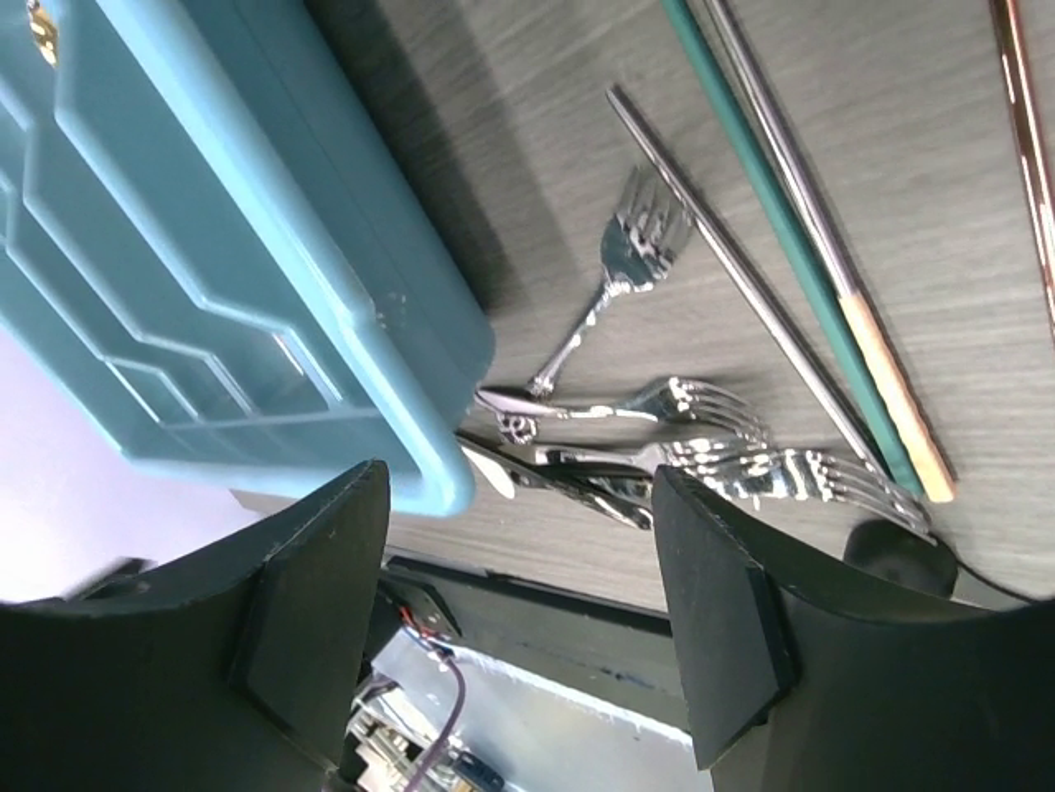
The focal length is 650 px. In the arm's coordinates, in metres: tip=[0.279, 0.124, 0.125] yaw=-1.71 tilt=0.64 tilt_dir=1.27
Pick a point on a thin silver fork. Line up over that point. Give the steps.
Thin silver fork: at (647, 231)
Spot straight below the gripper: (716, 267)
Error right in the picture ≈ -0.027 m
Error up in the picture ≈ 0.003 m
Picture right, in the arm's axes = (cos(yaw), sin(yaw)) = (cos(-1.71), sin(-1.71)) = (-0.139, -0.990)
Picture up, in the arm's axes = (-sin(yaw), cos(yaw)) = (0.990, -0.139)
Move = error right · picture right + error up · picture up = -0.027 · (-0.139, -0.990) + 0.003 · (0.990, -0.139) = (0.007, 0.026) m
Goal = tip + move = (0.279, 0.124) + (0.007, 0.026) = (0.286, 0.150) m
Length of the move = √(0.007² + 0.026²) = 0.027 m
Already lined up (within 0.02 m)? 0.027 ≥ 0.02, so no
